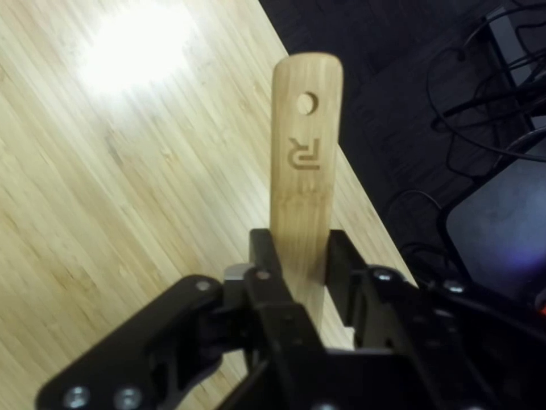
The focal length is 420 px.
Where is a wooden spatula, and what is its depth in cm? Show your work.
Position in the image: (308, 73)
Edge pixels: (271, 187), (332, 191)
Size in pixels = sqrt((332 - 271)**2 + (191 - 187)**2) = 61 px
Actual size ~ 2.3 cm
Depth = focal length * actual size / size in pixels = 420 * 2.3 / 61 = 15.8 cm
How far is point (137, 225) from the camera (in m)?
0.272
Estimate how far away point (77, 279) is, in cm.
26.5
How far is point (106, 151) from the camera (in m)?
0.264
